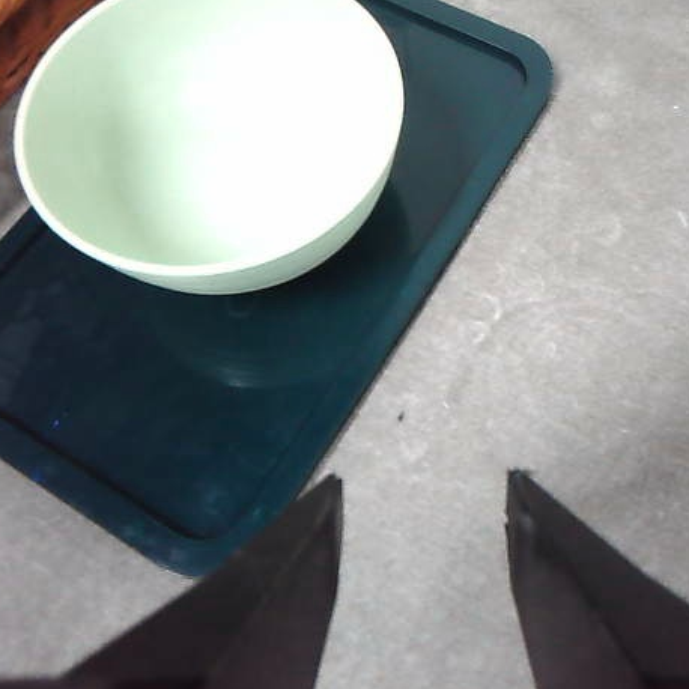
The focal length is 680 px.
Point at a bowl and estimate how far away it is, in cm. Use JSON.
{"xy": [206, 127], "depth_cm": 29.3}
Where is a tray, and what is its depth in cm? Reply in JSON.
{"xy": [176, 415], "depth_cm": 25.6}
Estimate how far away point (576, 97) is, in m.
0.31
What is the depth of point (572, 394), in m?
0.26
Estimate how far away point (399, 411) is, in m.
0.26
